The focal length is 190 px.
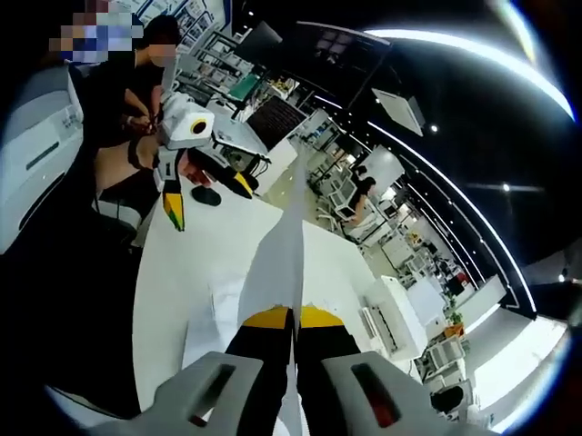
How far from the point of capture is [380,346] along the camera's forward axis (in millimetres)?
577

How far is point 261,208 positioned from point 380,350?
0.755 meters

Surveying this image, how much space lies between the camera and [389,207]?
3326mm

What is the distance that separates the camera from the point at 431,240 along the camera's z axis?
16.086ft

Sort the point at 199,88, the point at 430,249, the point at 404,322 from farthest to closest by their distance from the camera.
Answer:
the point at 430,249 > the point at 199,88 > the point at 404,322

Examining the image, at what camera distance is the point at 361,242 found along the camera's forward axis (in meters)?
3.869

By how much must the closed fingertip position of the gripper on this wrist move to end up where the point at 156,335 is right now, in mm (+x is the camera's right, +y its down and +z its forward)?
(-239, 140, 90)

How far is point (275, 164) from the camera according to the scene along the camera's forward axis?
2.124m

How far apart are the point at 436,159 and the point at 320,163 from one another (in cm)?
305.9

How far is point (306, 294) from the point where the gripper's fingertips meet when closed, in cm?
47.7

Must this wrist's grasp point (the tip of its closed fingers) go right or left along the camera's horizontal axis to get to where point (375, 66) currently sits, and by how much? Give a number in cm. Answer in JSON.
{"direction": "right", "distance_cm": 28.1}

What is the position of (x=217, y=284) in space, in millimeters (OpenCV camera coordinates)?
(-165, 144, 389)

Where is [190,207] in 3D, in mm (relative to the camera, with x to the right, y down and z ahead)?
(-286, -36, 488)

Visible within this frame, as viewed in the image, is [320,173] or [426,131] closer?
[426,131]

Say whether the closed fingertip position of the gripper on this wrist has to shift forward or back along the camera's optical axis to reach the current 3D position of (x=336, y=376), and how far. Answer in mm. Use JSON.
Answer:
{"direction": "back", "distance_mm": 81}

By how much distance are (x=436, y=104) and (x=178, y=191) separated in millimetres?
3280

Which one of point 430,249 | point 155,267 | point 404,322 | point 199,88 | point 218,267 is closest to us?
point 155,267

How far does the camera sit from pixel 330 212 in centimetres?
382.9

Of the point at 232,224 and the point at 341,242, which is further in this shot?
the point at 341,242

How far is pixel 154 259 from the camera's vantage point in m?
0.314

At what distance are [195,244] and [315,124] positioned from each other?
18.242 ft

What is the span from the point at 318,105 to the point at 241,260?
588.8 centimetres

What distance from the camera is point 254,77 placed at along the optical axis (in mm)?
1168

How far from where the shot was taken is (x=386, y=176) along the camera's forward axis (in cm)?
549.9

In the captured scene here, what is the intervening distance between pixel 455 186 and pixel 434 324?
9.229 feet

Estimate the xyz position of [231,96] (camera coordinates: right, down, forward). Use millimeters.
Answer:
(-469, -964, 1210)

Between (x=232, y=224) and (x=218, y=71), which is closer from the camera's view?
(x=232, y=224)
